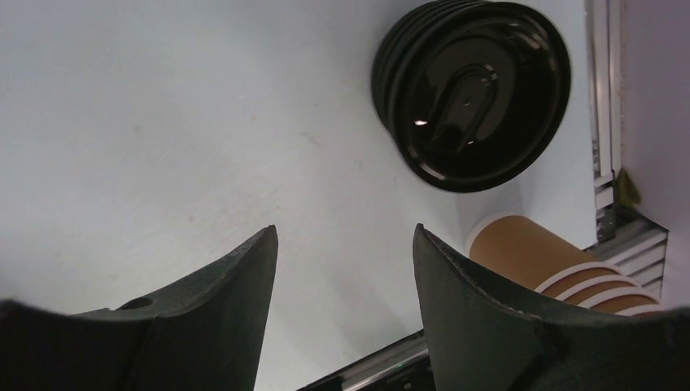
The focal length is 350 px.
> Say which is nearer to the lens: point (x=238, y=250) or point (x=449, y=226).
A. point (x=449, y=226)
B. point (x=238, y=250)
B
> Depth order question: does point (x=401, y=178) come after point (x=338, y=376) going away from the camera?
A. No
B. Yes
A
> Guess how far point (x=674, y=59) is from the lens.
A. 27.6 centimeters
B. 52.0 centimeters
A
